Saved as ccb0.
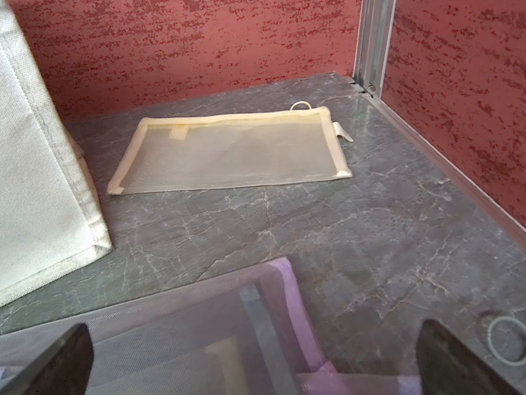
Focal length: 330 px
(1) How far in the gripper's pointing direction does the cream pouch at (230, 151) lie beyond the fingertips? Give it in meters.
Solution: about 0.251 meters
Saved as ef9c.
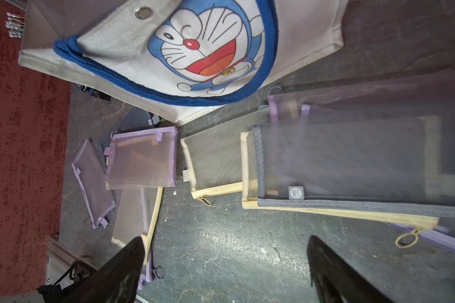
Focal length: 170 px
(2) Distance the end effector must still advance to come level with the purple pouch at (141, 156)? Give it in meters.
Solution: about 0.289 meters
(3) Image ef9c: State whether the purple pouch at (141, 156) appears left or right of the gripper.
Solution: left
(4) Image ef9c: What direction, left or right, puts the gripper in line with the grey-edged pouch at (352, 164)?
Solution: right
